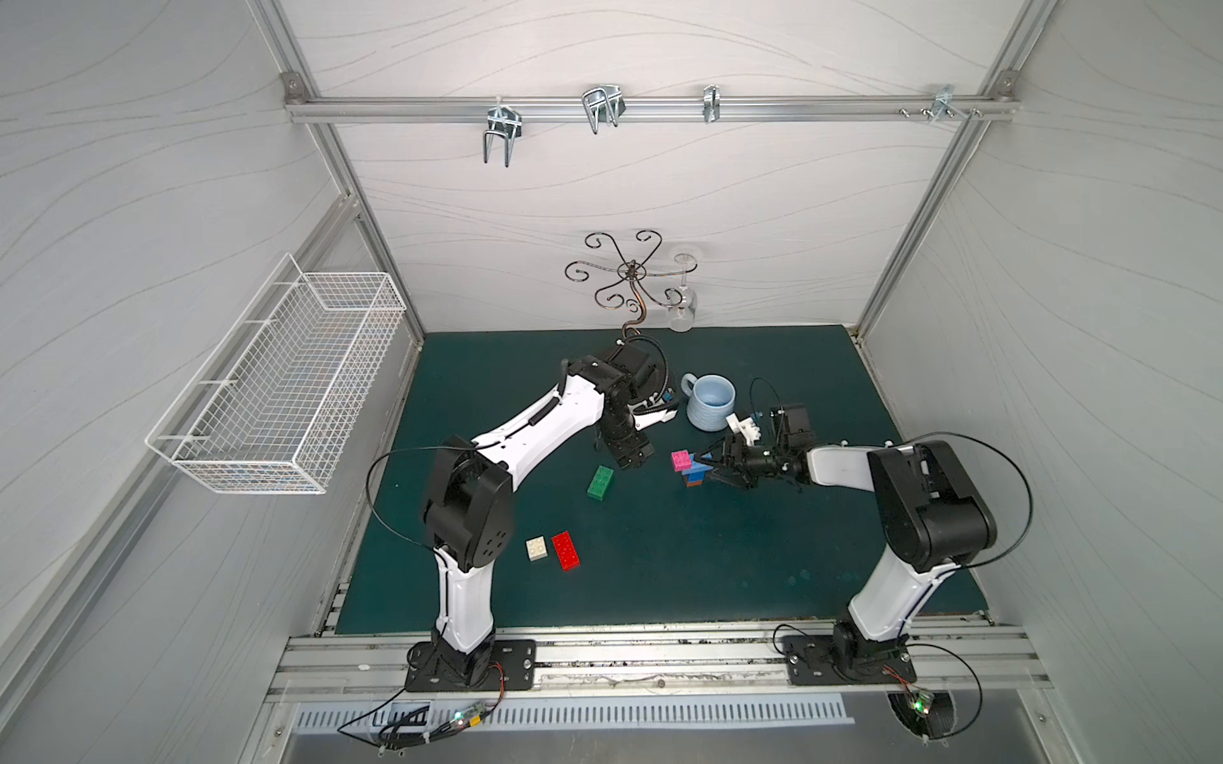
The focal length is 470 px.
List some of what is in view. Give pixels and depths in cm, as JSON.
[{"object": "red lego brick", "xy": [568, 556], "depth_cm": 84.9}, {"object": "cream square lego brick", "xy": [537, 549], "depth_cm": 85.8}, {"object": "white wire basket", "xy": [276, 408], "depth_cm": 69.4}, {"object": "metal single hook", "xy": [711, 109], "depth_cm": 79.5}, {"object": "aluminium front rail", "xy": [344, 664], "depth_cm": 76.6}, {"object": "clear wine glass", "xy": [682, 311], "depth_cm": 101.5}]
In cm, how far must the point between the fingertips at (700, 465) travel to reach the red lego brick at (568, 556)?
30.5
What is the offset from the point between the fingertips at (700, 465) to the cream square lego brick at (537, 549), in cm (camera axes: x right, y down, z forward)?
-31.2, 14.0, -7.2
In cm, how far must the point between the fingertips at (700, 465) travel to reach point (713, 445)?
6.7
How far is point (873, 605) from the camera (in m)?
0.62
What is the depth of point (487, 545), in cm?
50.5
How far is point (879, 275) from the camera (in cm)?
114.7
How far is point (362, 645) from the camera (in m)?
0.77
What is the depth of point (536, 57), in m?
0.78
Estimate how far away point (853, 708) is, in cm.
72.0
